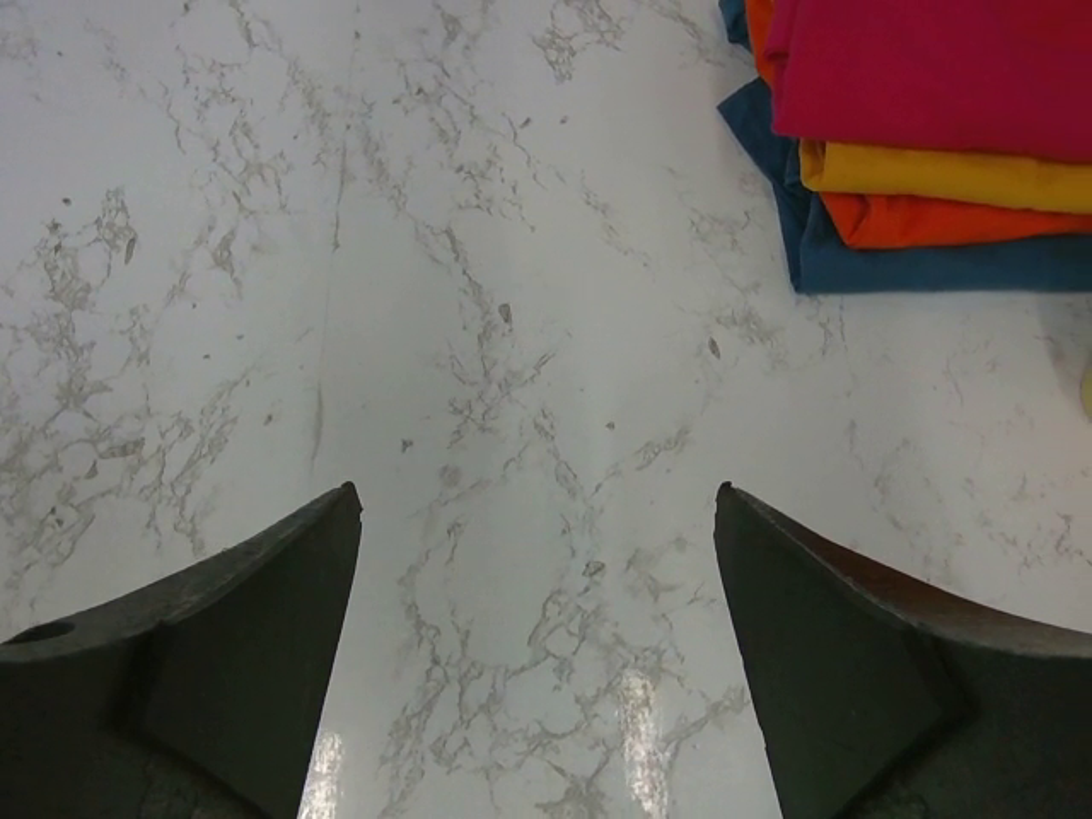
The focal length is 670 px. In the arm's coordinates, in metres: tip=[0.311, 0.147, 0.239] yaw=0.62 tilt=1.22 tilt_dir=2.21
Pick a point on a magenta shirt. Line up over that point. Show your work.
Magenta shirt: at (946, 75)
Going straight down, the gripper lands at: (553, 592)
Error right in the image ≈ 0.207 m
Error up in the image ≈ 0.248 m
Image right, in the arm's axes = (cos(yaw), sin(yaw)) = (cos(0.62), sin(0.62)) = (0.814, 0.581)
Image up, in the arm's axes = (-sin(yaw), cos(yaw)) = (-0.581, 0.814)
Move = error right × image right + error up × image up = 0.207 × (0.814, 0.581) + 0.248 × (-0.581, 0.814) = (0.024, 0.322) m
Target = tip + move = (0.311, 0.147) + (0.024, 0.322) = (0.335, 0.469) m
Distance to move = √(0.024² + 0.322²) = 0.323 m
Lined up already (within 0.02 m)? 0.323 ≥ 0.02, so no
